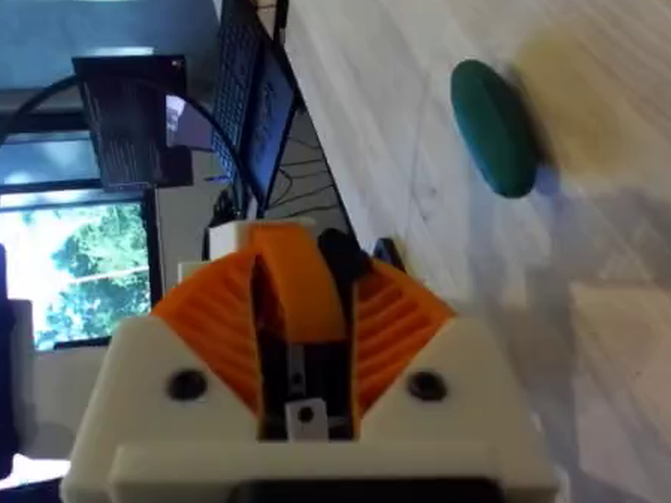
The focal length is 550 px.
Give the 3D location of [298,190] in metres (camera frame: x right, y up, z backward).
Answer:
(-0.193, 0.313, -2.769)

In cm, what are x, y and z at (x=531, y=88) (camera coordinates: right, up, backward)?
(10.4, 8.8, -29.9)

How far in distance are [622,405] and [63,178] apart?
135.51 inches

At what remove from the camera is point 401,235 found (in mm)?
480

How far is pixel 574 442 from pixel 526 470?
8.79 inches

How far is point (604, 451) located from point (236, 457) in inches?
9.61

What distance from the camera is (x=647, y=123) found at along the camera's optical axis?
0.233 m

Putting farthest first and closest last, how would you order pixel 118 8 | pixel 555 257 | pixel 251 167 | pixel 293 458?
pixel 118 8
pixel 251 167
pixel 555 257
pixel 293 458

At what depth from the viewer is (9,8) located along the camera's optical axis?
8.166ft

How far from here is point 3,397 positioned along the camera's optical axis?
0.275 metres

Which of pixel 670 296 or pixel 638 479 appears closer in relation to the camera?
pixel 670 296

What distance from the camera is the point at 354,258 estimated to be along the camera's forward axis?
6.55 inches

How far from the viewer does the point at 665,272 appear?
233 mm

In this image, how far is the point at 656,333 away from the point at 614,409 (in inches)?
1.90

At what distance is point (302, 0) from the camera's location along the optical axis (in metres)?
0.693

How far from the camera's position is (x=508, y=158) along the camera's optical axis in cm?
28.4

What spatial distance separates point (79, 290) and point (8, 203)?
66.6 centimetres

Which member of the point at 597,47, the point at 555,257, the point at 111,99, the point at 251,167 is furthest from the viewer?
the point at 111,99

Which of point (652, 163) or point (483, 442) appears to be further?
point (652, 163)

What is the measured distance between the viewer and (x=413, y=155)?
1.448 ft

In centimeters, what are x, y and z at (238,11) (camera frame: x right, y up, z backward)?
(-16.6, 41.0, -91.0)

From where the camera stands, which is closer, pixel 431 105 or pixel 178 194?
pixel 431 105

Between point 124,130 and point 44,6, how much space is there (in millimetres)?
1094
